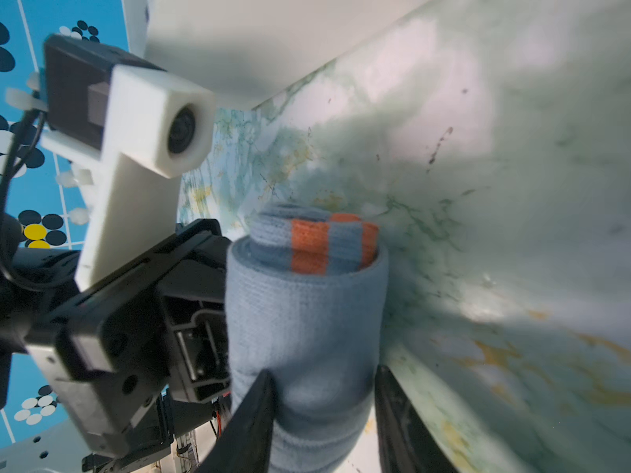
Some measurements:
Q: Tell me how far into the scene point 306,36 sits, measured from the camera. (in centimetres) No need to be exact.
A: It's about 10 cm away.
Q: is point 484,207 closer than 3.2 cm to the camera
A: no
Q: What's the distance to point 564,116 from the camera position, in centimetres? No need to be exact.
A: 6 cm or so.
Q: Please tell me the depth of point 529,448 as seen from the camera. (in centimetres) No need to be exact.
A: Somewhere near 8 cm.
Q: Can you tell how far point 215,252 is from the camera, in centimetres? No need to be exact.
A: Around 14 cm.
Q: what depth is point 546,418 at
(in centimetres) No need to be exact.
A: 7 cm from the camera.
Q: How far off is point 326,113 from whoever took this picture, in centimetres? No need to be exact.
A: Point 326,113 sits about 13 cm away.
